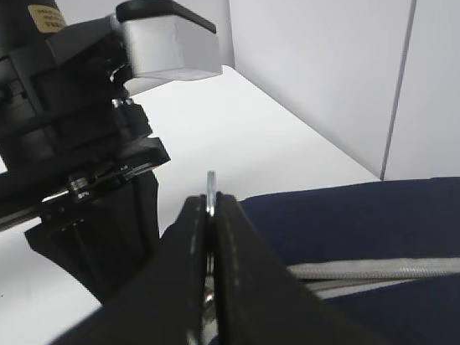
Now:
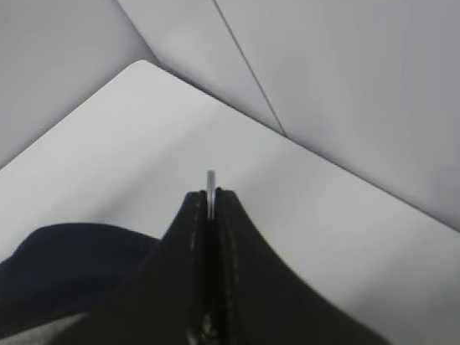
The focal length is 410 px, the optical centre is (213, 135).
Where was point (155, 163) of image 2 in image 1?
[256, 165]
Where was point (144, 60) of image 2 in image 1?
[229, 68]
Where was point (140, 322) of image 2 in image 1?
on the gripper
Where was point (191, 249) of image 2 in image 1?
on the gripper
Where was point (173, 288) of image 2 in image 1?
on the gripper
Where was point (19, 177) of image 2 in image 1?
hidden
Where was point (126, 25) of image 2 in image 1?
[225, 34]
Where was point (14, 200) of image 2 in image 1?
hidden
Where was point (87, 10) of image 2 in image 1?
[204, 11]
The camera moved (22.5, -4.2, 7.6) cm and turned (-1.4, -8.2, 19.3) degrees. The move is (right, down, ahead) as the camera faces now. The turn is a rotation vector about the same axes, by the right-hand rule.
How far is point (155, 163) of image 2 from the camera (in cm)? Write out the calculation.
Match in image 1: (256, 165)
Lens distortion: small
Corrected for the turn = (256, 165) rotated by (1.4, 8.2, -19.3) degrees = (322, 130)
Shift in x = 322 - 155 = 167 px
Pixels from centre = 322 - 213 = 109 px
Depth = (focal length × move right - pixels from centre × move ahead) / shift = (410 × 22.5 - 109 × 7.6) / 167 = (9225 - 828.4) / 167 = 8396.6 / 167 = 50.3 cm
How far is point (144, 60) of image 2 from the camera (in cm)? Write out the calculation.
Match in image 1: (229, 68)
Lens distortion: small
Corrected for the turn = (229, 68) rotated by (1.4, 8.2, -19.3) degrees = (262, 46)
Shift in x = 262 - 144 = 118 px
Pixels from centre = 262 - 213 = 49 px
Depth = (focal length × move right - pixels from centre × move ahead) / shift = (410 × 22.5 - 49 × 7.6) / 118 = (9225 - 372.4) / 118 = 8852.6 / 118 = 75.0 cm
